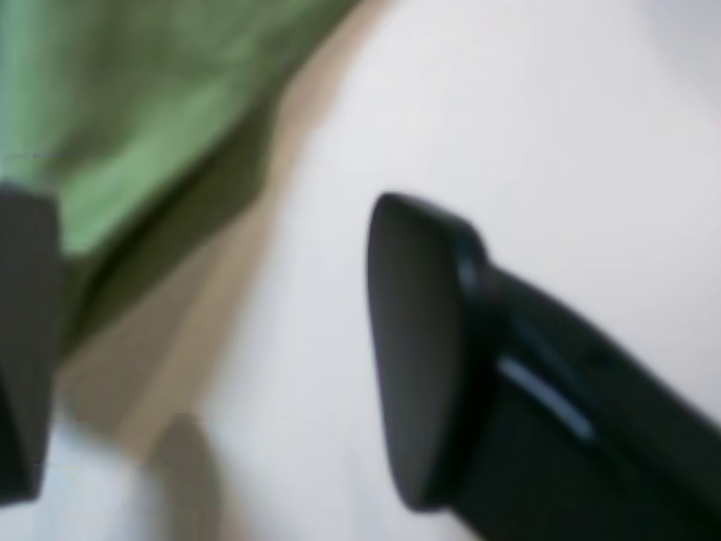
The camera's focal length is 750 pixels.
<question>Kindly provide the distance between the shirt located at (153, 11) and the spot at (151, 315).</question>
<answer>approx. 67 millimetres</answer>
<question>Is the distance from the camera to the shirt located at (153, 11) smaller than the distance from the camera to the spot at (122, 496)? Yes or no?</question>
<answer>no</answer>
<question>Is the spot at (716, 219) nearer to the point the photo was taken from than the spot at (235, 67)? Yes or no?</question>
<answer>no</answer>
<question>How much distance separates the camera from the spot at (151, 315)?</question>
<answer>approx. 149 millimetres</answer>
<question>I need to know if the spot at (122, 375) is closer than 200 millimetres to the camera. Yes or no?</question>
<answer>yes</answer>
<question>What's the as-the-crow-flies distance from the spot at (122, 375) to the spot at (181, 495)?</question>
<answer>approx. 26 millimetres</answer>
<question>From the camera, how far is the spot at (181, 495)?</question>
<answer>approx. 141 millimetres</answer>
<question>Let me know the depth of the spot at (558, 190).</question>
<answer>approx. 191 millimetres</answer>
